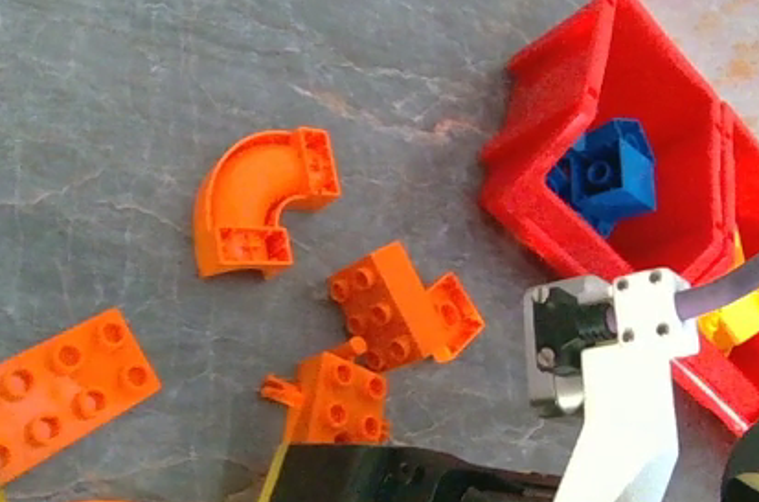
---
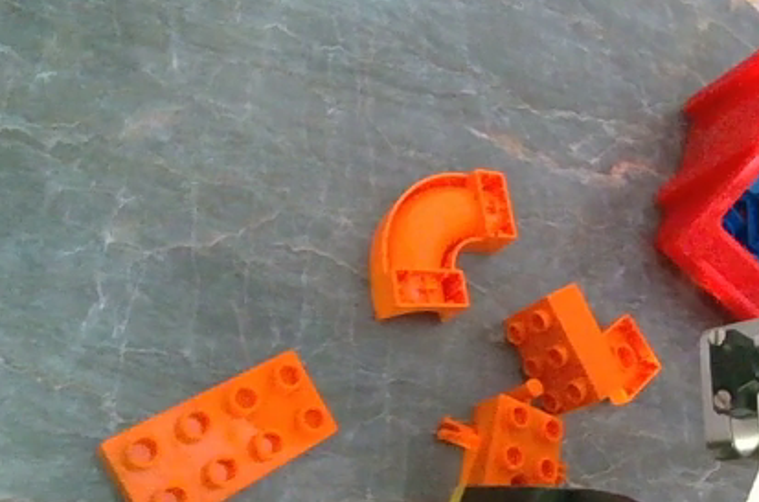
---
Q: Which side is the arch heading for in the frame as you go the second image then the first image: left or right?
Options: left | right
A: left
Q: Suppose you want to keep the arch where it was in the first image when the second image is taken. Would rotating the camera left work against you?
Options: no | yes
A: yes
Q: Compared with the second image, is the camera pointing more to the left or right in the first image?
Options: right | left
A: right
